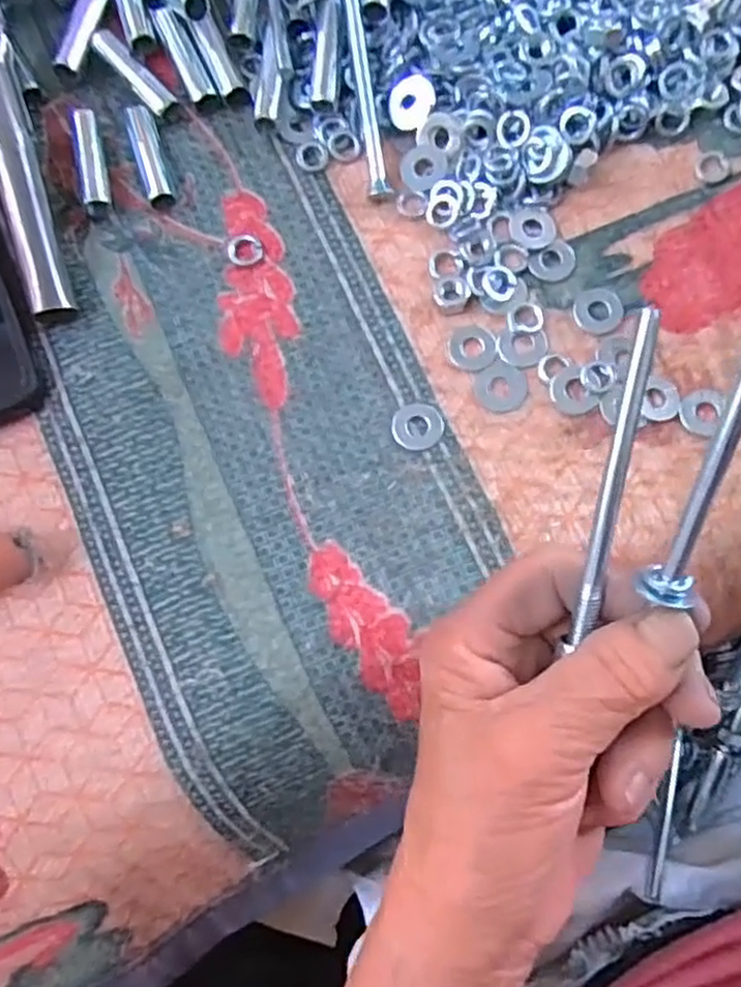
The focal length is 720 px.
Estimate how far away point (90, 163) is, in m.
0.287
